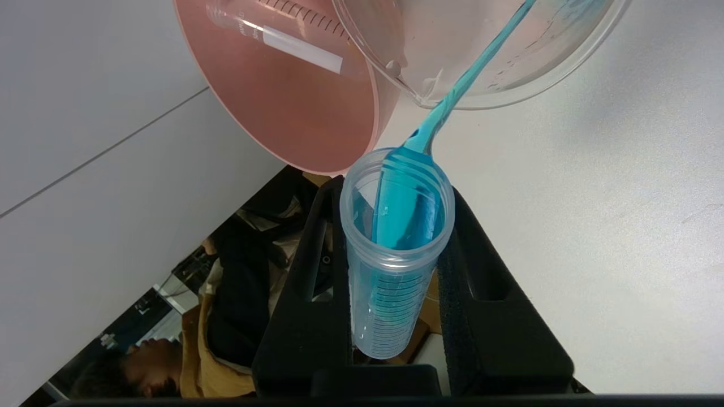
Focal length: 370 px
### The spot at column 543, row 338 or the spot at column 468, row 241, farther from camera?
Given the spot at column 543, row 338 and the spot at column 468, row 241, the farther one from the lens is the spot at column 468, row 241.

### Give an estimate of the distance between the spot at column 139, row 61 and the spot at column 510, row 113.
The segment joining the spot at column 139, row 61 and the spot at column 510, row 113 has a length of 30.0 cm.

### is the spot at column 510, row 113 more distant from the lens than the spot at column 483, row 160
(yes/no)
No

